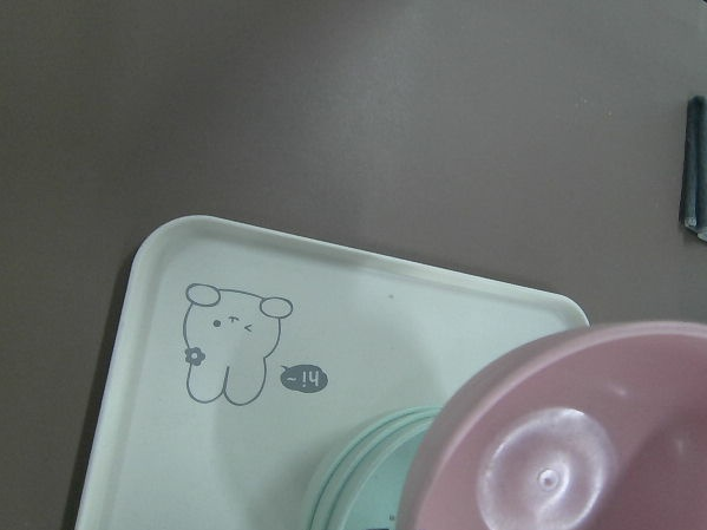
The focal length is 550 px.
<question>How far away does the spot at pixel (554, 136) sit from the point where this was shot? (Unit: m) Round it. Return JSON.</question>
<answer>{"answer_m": 0.40}</answer>
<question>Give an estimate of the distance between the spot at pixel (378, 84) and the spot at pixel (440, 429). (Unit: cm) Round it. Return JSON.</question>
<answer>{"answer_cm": 24}</answer>
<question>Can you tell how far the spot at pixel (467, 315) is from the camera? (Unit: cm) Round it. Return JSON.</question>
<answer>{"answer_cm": 36}</answer>
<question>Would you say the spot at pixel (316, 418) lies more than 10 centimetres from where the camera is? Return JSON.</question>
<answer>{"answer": true}</answer>
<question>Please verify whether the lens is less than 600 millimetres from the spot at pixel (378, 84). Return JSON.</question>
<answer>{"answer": true}</answer>
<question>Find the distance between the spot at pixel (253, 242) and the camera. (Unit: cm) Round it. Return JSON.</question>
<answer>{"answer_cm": 31}</answer>
